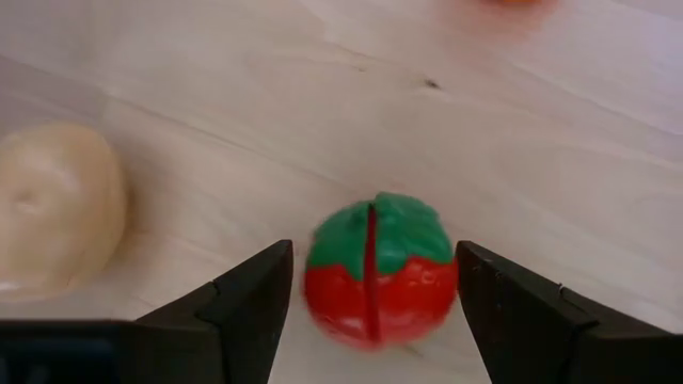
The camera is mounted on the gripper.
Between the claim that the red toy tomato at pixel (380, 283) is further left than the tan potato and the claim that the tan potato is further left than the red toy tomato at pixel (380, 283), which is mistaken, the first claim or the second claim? The first claim
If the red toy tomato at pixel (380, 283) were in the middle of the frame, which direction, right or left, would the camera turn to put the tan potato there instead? Left
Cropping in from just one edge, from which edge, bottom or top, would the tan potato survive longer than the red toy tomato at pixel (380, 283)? Bottom
